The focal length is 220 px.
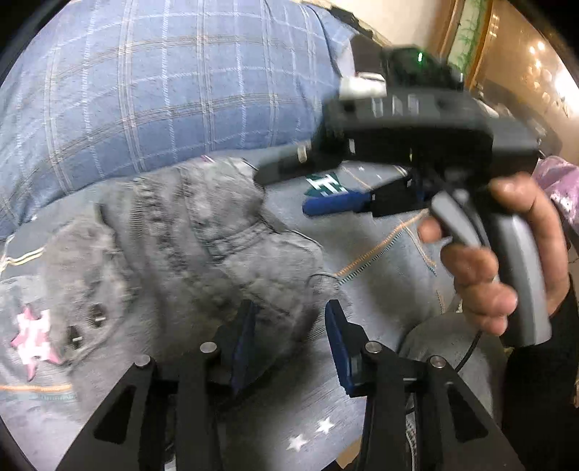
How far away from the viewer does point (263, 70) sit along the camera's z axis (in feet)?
1.250

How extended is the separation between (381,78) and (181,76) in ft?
1.525

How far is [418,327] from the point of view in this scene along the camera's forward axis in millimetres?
225

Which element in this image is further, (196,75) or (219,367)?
(196,75)

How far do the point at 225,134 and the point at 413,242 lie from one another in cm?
42.0

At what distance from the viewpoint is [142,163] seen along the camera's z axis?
336 mm

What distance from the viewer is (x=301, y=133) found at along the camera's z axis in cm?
53.2

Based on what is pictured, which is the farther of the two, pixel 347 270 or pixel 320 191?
pixel 320 191

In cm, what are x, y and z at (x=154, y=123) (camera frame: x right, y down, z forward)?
(-24.6, -22.8, 30.9)

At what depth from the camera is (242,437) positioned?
0.425ft

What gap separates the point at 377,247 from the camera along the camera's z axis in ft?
1.016

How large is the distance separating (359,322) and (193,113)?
0.446 m

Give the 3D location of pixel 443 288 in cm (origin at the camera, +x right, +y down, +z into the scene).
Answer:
(24.6, 6.4, 28.9)

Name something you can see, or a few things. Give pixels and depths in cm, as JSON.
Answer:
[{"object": "blue plaid pillow", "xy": [163, 83], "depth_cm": 27.7}]

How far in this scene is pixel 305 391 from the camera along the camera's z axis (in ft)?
0.548

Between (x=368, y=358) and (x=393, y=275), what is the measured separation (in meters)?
0.241

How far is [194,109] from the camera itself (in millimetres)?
344

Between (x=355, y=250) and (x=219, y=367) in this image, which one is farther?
(x=355, y=250)
